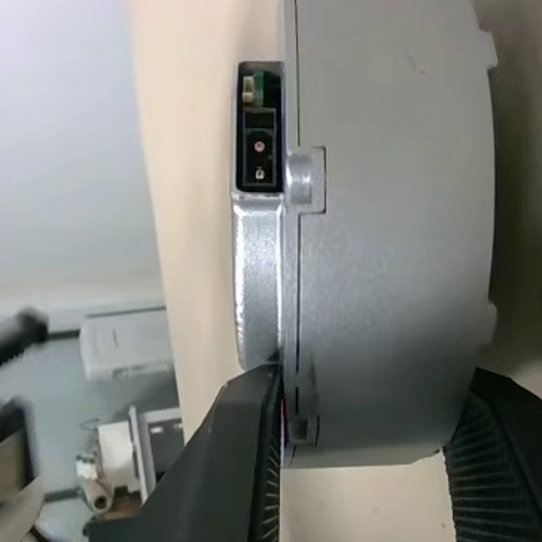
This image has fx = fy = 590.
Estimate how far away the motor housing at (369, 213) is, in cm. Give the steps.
Actual span ~ 3.5 cm
Endpoints: (232, 213), (493, 214)
Span in the image = sqrt((493 - 232)**2 + (214 - 213)**2) = 261 px
Depth = focal length * actual span / span in the image = 590 * 3.5 / 261 = 7.9 cm
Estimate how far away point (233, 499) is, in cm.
6.3
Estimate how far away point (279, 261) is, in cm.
7.6
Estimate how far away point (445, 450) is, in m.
0.093
